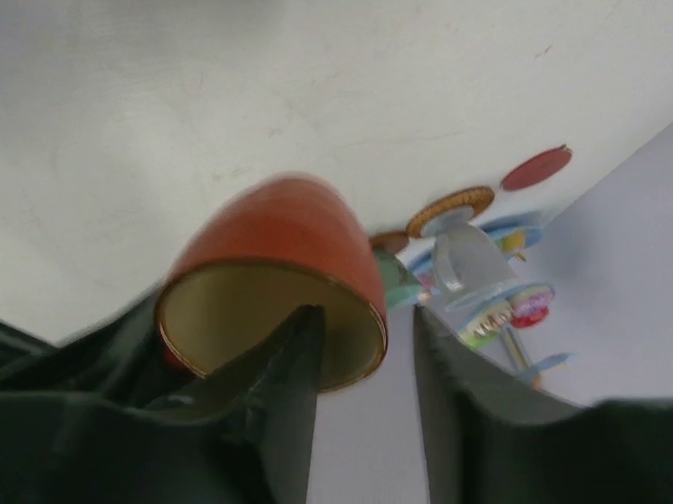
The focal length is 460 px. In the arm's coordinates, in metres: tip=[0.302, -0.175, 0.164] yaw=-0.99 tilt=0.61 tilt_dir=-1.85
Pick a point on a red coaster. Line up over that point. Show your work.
Red coaster: at (533, 172)
Spot straight below the gripper: (365, 313)
Error right in the picture ≈ 0.251 m
Error up in the picture ≈ -0.332 m (measured parallel to the ground, though from here the point appears above the landing spot)
Picture right, in the arm's axes = (cos(yaw), sin(yaw)) = (cos(-0.99), sin(-0.99)) = (0.549, -0.836)
Picture up, in the arm's axes = (-sin(yaw), cos(yaw)) = (0.836, 0.549)
Move = error right * picture right + error up * picture up = 0.251 * (0.549, -0.836) + (-0.332) * (0.836, 0.549) = (-0.140, -0.392) m
Goal = tip + move = (0.302, -0.175) + (-0.140, -0.392) = (0.162, -0.567) m
Length of the move = sqrt((-0.140)^2 + (-0.392)^2) = 0.416 m
Lined up to begin with (within 0.02 m)? 0.416 >= 0.02, so no
